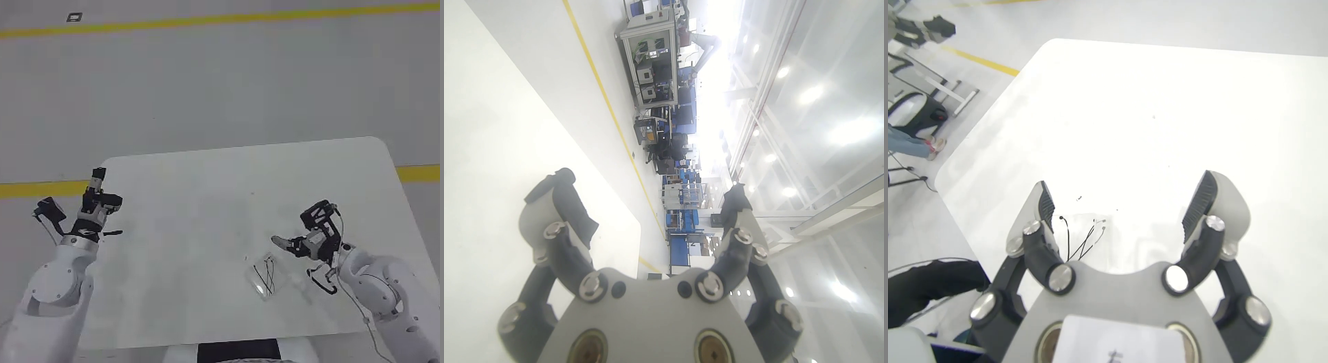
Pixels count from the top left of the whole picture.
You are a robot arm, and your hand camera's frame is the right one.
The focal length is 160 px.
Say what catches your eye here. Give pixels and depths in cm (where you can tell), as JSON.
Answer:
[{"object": "bare worktop", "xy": [1129, 102], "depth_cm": 33.3}, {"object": "zip ties", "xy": [1083, 244]}]

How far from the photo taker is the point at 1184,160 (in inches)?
9.85

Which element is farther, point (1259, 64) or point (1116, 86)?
point (1116, 86)

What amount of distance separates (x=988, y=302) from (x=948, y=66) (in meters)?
4.63

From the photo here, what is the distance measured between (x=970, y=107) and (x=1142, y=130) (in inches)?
108.64

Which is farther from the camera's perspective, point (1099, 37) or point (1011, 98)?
point (1099, 37)

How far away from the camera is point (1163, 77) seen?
0.33m

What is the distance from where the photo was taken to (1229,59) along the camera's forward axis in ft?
0.96

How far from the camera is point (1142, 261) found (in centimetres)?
21.8

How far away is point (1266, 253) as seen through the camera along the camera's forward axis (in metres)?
0.18

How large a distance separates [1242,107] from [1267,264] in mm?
227

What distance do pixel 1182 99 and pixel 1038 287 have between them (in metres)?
0.41

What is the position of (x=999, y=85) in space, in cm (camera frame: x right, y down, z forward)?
(-157.3, -108.4, 198.6)

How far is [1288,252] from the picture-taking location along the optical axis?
0.18 meters

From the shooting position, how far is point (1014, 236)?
8.1cm

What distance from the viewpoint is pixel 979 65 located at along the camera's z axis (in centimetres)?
240.1

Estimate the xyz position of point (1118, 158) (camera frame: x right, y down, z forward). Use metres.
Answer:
(-0.005, -0.020, 0.290)

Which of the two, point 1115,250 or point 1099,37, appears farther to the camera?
point 1099,37
